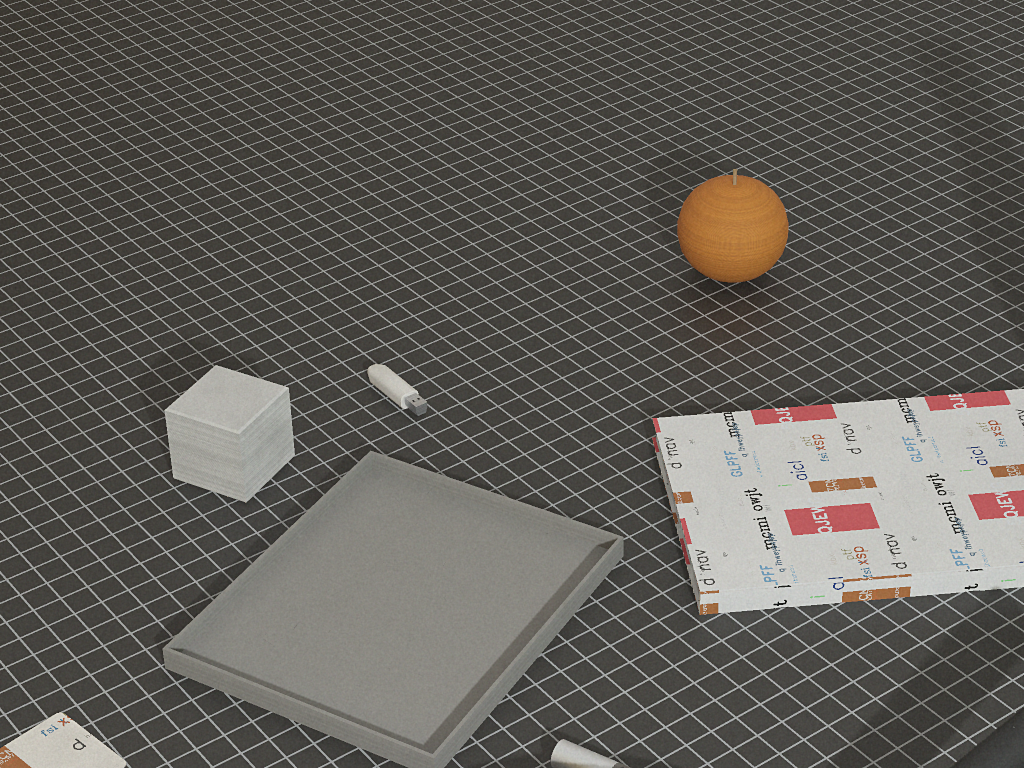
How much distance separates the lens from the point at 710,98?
1.646 metres

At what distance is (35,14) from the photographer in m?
1.783

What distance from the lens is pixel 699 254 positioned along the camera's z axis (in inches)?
55.68

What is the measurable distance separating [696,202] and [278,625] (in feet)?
1.351

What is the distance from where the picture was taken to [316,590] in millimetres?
1196

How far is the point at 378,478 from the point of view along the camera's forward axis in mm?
1275

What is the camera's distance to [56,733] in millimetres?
1114

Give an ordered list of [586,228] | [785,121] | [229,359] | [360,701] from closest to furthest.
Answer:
[360,701]
[229,359]
[586,228]
[785,121]

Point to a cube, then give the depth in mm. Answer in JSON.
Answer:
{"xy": [230, 433], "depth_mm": 1238}

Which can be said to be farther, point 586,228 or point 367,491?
point 586,228

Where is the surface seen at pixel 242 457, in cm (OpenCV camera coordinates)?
(-14.7, 4.0, 124.5)

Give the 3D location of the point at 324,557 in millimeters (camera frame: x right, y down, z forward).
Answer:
(-100, 93, 1218)

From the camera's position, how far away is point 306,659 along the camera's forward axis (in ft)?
3.778

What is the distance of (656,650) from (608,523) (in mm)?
106

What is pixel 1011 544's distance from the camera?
3.930ft

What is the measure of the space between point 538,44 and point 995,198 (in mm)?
387

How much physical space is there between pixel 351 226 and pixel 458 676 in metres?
0.453

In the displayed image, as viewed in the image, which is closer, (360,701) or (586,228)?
(360,701)
